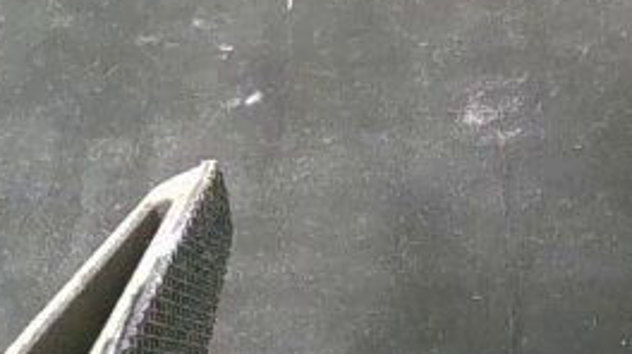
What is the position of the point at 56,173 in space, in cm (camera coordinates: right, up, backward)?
(-7.6, 0.1, -24.8)

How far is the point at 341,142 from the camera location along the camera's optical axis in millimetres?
236

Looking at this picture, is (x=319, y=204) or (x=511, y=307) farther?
(x=319, y=204)

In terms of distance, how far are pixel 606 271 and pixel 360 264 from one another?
6.9 centimetres

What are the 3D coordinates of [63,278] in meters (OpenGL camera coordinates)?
(-0.069, -0.029, -0.231)

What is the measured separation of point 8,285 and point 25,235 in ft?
0.050

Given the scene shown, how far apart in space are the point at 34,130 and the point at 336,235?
0.334 ft

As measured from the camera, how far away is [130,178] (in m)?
0.243

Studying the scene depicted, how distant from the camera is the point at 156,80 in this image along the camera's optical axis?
25.8 centimetres

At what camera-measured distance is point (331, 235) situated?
0.731 feet

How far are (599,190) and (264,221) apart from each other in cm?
9.7

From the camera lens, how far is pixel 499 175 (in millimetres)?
222

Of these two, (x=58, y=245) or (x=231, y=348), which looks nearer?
(x=231, y=348)

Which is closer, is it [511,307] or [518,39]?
[511,307]

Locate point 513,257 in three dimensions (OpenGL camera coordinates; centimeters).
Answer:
(5.5, -2.2, -21.0)

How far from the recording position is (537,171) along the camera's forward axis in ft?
0.723

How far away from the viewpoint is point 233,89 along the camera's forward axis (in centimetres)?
25.2

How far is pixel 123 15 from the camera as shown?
10.70 inches

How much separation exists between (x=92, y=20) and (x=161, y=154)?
0.059 m

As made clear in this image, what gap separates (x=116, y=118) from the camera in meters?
0.253

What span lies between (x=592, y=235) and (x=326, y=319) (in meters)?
0.078
